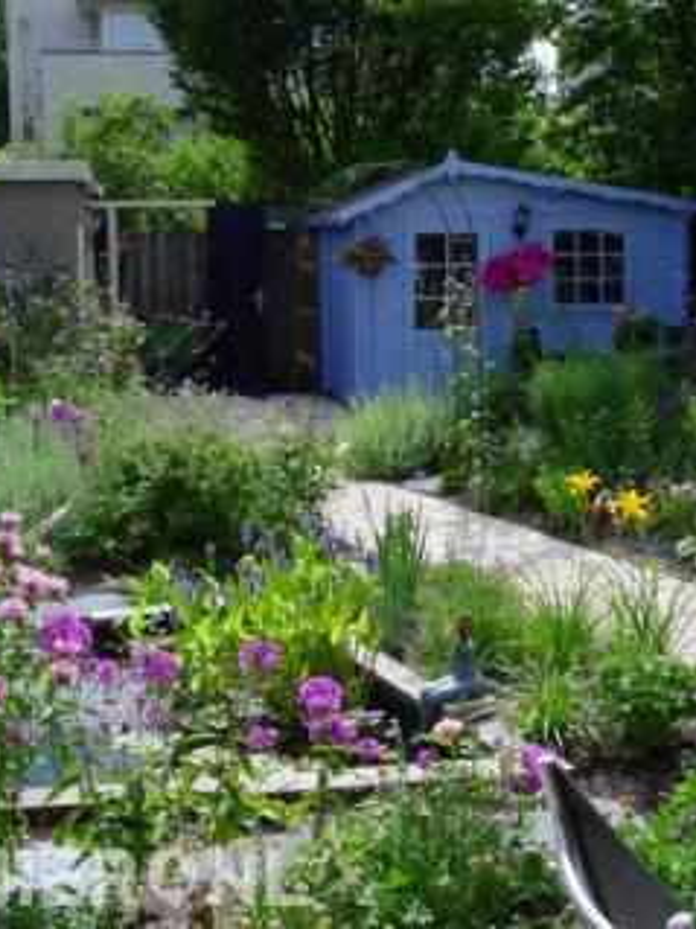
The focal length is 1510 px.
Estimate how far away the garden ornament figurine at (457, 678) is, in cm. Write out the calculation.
Endpoints: (473, 622), (420, 726)
True span ≈ 36.0 cm
Span in the image = √((473 - 420)² + (726 - 622)²) = 117 px
Depth = focal length · true span / span in the image = 1510 · 36.0 / 117 = 464.6 cm
